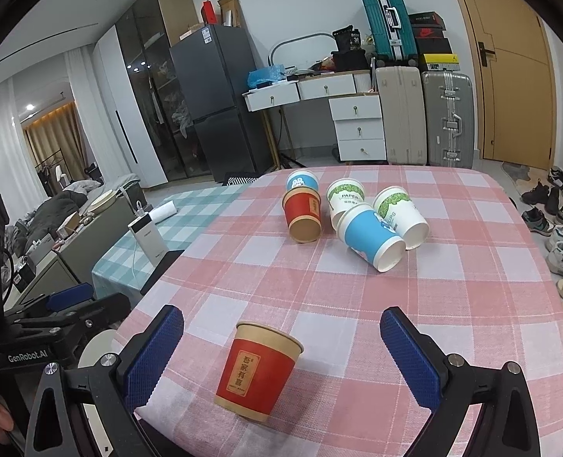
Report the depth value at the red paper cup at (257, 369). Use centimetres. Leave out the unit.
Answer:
17.1
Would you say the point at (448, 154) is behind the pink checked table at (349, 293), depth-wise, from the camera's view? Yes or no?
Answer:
yes
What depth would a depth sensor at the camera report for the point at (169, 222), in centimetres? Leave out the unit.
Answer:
86.4
